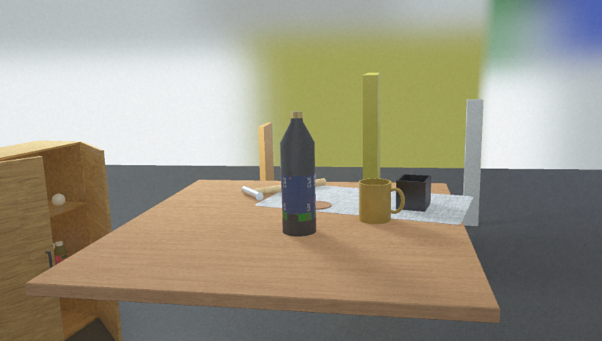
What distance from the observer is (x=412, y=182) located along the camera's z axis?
1523 millimetres

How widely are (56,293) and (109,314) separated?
1435 mm

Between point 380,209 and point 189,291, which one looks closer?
point 189,291

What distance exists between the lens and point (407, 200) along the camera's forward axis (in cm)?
153.9

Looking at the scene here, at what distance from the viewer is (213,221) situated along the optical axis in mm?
1485

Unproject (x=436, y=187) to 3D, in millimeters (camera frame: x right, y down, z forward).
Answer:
(470, 58, 1829)

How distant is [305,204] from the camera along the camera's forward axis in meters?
1.322

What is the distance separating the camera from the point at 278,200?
1.691 m

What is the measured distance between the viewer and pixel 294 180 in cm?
130.7

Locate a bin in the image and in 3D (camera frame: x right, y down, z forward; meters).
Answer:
(414, 192), at (0.327, 0.062, 1.527)

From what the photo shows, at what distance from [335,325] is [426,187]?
1177 millimetres

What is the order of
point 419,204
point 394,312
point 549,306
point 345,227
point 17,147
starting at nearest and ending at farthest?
point 394,312 < point 345,227 < point 419,204 < point 17,147 < point 549,306

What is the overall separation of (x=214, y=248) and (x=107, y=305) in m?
1.401

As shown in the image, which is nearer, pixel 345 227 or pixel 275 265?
pixel 275 265

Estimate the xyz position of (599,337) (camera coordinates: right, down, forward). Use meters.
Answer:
(1.300, 0.728, 2.305)

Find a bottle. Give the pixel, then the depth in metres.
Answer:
(298,179), 1.306 metres

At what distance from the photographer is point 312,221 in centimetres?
134.2

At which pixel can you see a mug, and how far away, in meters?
(377, 201), 1.406 meters

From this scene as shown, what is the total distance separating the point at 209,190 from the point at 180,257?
0.674m

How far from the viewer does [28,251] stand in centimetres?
203.3
